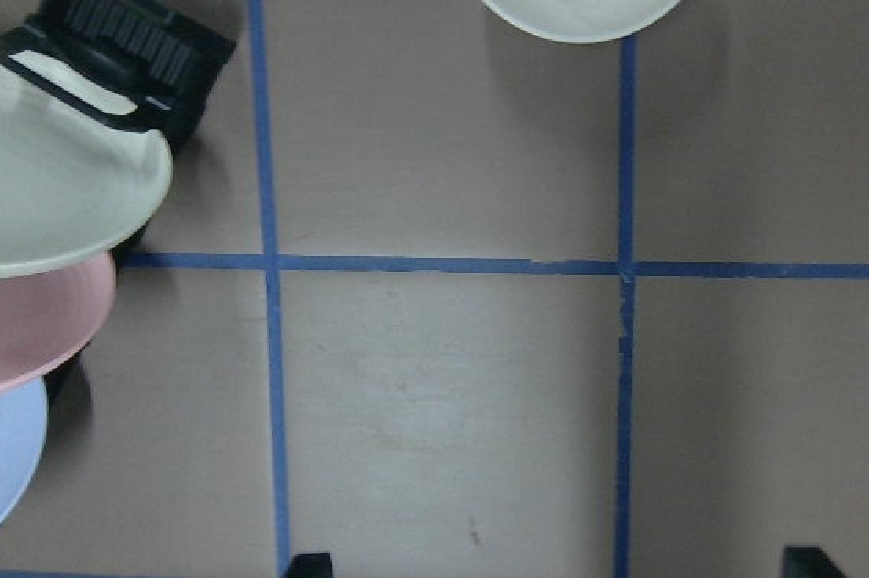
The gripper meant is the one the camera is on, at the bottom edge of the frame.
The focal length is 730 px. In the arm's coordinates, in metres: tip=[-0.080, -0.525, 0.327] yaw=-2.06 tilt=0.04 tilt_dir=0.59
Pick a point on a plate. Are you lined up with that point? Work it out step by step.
Plate: pixel (46, 316)
Spot straight below the gripper: (533, 341)
Error right in the picture ≈ -0.288 m
Error up in the picture ≈ 0.032 m
Picture right, in the arm's axes = (cos(yaw), sin(yaw)) = (cos(-2.06), sin(-2.06)) = (-0.470, -0.883)
Picture up, in the arm's axes = (-sin(yaw), cos(yaw)) = (0.883, -0.470)
Move = error right * picture right + error up * picture up = -0.288 * (-0.470, -0.883) + 0.032 * (0.883, -0.470) = (0.164, 0.239) m
Target = tip + move = (-0.080, -0.525) + (0.164, 0.239) = (0.084, -0.286) m
Distance to move = sqrt(0.164^2 + 0.239^2) = 0.290 m
Lined up (within 0.02 m)? 0.290 >= 0.02, so no
